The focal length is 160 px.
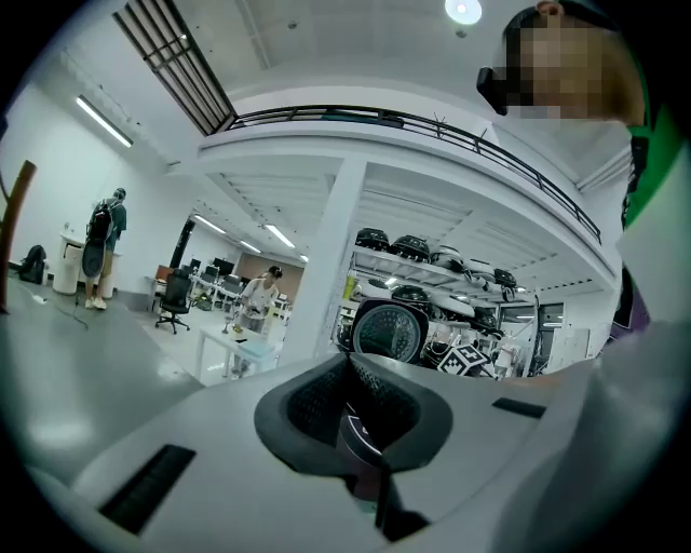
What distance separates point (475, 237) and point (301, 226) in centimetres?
361.4

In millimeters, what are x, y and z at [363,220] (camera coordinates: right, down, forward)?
(324, -1019, 2874)

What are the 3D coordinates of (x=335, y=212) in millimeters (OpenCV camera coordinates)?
(-78, -493, 1196)

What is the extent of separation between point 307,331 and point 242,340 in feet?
2.908

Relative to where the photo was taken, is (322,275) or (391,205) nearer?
(322,275)

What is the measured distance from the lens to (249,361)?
1.223 meters

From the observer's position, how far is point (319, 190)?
232.1cm

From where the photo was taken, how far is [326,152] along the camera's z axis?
1.333 m

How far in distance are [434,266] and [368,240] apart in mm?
558

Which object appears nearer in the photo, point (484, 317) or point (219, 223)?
point (484, 317)

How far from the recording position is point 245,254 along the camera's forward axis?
201.68 inches

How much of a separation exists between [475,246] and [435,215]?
3.769ft

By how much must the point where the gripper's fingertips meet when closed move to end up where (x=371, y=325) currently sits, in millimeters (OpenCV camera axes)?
(82, 113, 427)

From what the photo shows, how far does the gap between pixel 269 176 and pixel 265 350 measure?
7.950ft

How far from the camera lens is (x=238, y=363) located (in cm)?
188.1

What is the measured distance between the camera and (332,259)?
1125 millimetres

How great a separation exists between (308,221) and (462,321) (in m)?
3.350

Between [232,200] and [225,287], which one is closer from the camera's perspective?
[232,200]

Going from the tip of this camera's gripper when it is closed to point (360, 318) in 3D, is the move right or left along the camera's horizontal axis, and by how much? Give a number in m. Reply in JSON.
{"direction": "right", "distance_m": 0.040}

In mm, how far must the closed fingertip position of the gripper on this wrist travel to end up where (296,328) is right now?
1052

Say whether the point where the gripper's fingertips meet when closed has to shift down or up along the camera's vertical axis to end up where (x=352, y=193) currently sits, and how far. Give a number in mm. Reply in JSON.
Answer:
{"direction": "up", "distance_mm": 716}

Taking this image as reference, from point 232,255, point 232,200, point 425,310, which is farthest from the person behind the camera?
point 232,255

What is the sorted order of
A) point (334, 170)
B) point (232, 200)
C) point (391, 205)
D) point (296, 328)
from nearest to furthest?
point (296, 328) → point (334, 170) → point (391, 205) → point (232, 200)

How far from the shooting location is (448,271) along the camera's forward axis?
1.175m

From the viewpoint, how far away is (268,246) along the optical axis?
5.059m

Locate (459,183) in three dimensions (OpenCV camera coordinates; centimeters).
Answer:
(104.1, -85.9, 119.8)

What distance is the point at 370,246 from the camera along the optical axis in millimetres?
1245
